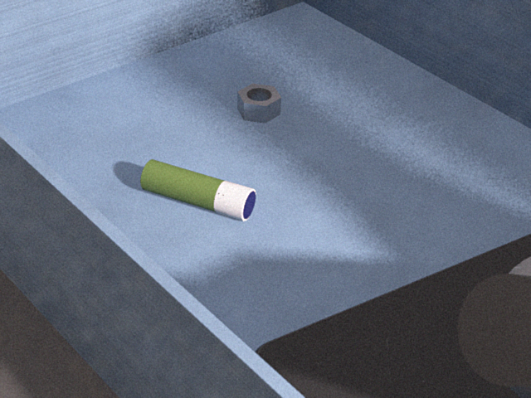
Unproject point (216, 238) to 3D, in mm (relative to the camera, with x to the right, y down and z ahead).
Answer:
(-21, 17, 440)

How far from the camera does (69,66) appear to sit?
53.1cm

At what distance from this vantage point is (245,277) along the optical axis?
42.1cm

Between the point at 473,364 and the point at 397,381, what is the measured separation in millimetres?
87

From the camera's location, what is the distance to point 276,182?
473 mm

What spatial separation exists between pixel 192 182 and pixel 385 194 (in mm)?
88

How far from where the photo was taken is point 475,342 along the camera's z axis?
0.930 feet

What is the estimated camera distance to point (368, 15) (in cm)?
57.9

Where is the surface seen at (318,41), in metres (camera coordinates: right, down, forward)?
(0.029, -0.088, 0.582)

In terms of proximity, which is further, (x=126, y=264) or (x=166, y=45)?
(x=166, y=45)

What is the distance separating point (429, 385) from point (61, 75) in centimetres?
26.4

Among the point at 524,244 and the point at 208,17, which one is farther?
the point at 208,17

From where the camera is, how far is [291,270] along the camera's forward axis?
42.5 centimetres

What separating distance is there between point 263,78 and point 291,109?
0.110 ft

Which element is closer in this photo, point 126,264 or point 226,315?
point 126,264

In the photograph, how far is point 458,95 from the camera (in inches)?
21.23

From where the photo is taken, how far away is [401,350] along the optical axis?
380 millimetres

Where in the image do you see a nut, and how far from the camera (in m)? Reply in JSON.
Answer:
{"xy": [259, 103], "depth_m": 0.508}
